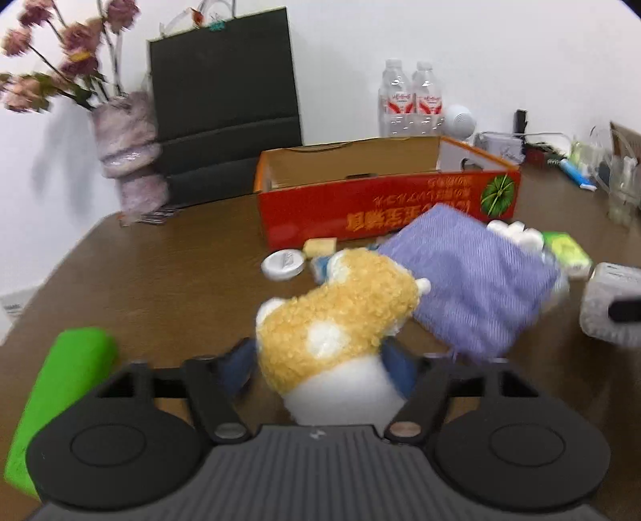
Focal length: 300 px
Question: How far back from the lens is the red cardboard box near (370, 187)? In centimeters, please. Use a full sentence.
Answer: From the viewpoint of this photo, the red cardboard box near (370, 187) is 28.7 cm away.

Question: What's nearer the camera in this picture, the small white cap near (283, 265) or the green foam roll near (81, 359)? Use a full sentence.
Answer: Of the two, the small white cap near (283, 265) and the green foam roll near (81, 359), the one nearest the camera is the green foam roll.

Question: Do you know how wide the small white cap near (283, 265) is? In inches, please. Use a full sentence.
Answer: The true width of the small white cap near (283, 265) is 1.6 in.

